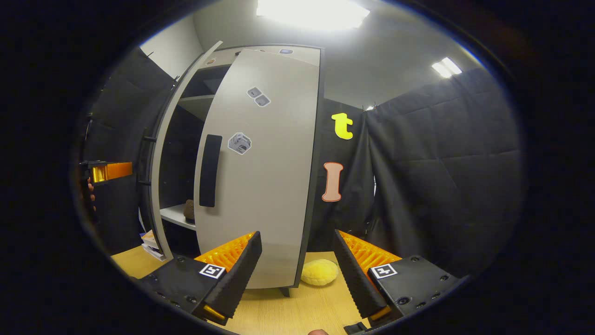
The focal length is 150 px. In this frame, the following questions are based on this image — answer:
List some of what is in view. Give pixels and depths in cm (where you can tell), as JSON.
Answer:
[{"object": "light wooden tabletop", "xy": [297, 307]}, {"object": "white shelf", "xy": [176, 217], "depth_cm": 35.6}]

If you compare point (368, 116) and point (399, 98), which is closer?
point (399, 98)

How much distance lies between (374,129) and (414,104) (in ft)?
1.549

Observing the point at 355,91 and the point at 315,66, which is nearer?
the point at 315,66

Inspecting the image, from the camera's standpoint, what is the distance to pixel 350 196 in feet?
3.787

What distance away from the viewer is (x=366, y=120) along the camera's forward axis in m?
1.240

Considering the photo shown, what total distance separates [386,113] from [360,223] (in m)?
1.049

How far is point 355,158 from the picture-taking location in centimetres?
119.7

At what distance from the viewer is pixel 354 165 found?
3.888 ft

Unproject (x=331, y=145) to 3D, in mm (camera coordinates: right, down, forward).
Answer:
(270, -241, 1193)

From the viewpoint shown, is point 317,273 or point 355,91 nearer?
point 317,273

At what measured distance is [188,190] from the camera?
0.563 m

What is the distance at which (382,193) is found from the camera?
0.947 metres

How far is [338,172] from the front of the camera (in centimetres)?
116.6

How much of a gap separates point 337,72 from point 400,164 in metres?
1.010

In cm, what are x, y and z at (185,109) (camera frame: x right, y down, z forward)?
(-46.1, -28.4, 41.9)

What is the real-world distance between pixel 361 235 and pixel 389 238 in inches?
11.89

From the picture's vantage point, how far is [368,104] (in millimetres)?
1273
